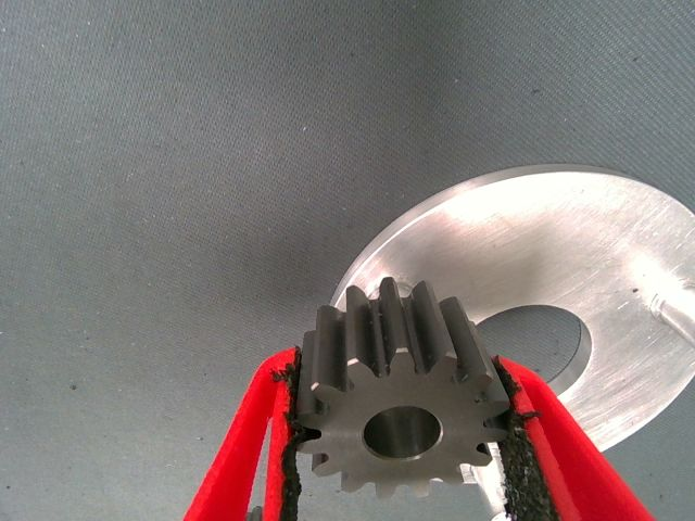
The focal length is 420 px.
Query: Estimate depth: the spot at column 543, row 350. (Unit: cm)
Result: 15.5
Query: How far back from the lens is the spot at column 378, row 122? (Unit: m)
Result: 0.112
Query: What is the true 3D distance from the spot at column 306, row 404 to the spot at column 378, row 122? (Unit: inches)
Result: 2.9
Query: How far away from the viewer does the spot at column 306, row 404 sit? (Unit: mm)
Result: 80
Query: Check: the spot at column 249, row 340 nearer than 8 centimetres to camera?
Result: No.
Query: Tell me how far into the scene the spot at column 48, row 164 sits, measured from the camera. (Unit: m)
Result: 0.110
